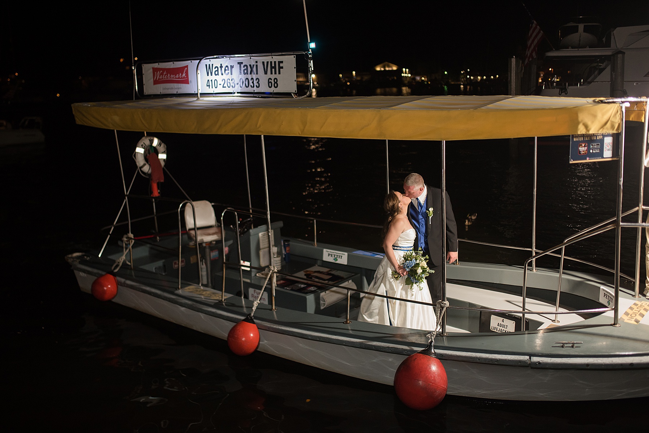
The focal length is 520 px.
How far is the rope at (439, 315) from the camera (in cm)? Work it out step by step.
Opposite edges: (443, 301), (431, 344)
True span ~ 40.3 cm
Span in the image = sqrt((443 - 431)**2 + (344 - 301)**2) = 45 px
Distance from the camera = focal length * true span / span in the image = 520 * 40.3 / 45 = 465.7 cm
